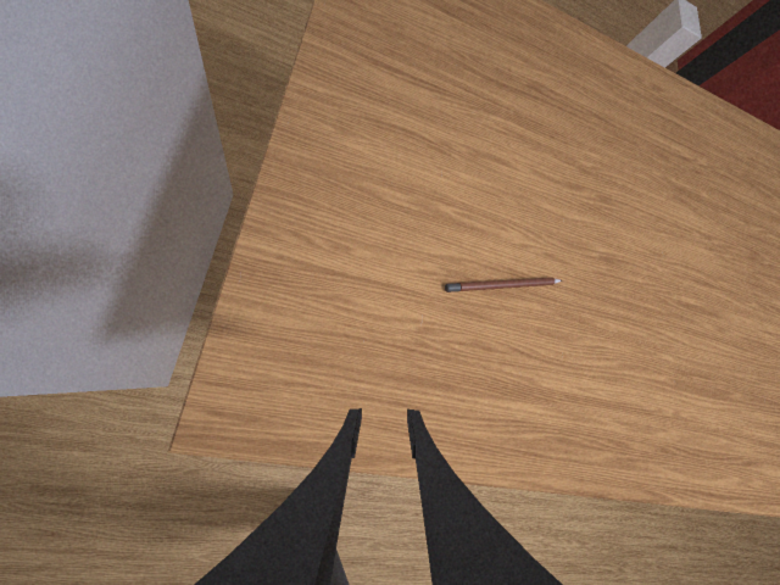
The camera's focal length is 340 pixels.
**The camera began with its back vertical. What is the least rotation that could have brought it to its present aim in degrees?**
67

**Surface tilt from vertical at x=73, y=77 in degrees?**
0

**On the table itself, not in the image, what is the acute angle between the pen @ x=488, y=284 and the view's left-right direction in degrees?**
8

